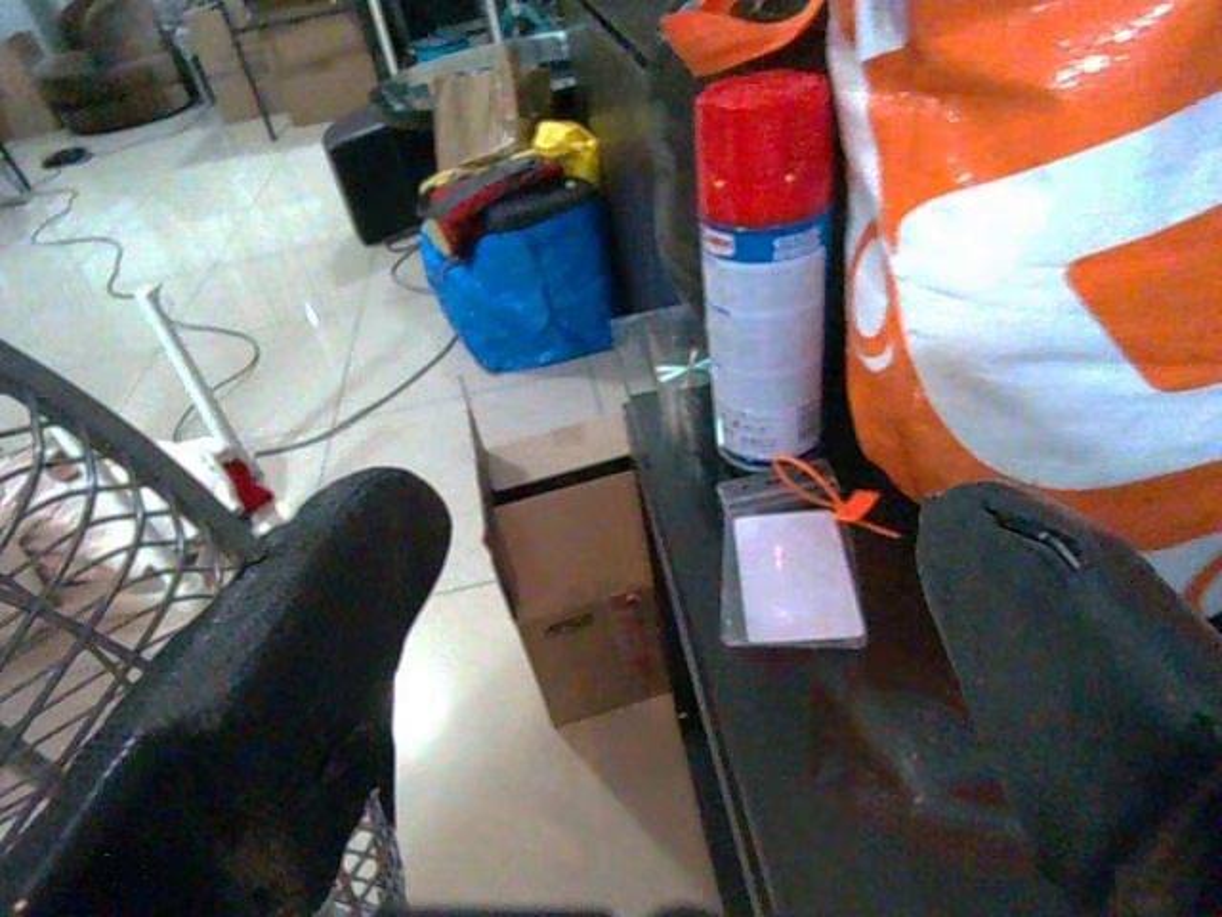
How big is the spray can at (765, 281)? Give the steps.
Actual size ~ 20.3 cm
Edges: (765, 71), (765, 465)
Apparent size = 465 - 71 = 394 px
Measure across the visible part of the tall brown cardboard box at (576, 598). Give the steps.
Actual size ~ 36.9 cm
Edges: (549, 435), (596, 714)
Apparent size = sqrt((596 - 549)**2 + (714 - 435)**2) = 283 px
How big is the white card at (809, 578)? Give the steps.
Actual size ~ 5.4 cm
Edges: (742, 586), (852, 573)
Apparent size = sqrt((852 - 742)**2 + (586 - 573)**2) = 111 px
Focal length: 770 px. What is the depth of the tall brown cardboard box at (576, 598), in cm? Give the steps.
Distance = focal length * actual size / apparent size = 770 * 36.9 / 283 = 100.4 cm
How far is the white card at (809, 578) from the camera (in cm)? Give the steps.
Distance = focal length * actual size / apparent size = 770 * 5.4 / 111 = 37.5 cm
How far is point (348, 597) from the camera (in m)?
0.08
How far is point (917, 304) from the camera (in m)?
0.28
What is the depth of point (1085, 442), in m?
0.28
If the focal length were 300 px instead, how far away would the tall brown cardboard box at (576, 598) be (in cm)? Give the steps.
Distance = focal length * actual size / apparent size = 300 * 36.9 / 283 = 39.1 cm
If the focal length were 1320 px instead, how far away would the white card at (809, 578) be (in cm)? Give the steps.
Distance = focal length * actual size / apparent size = 1320 * 5.4 / 111 = 64.2 cm
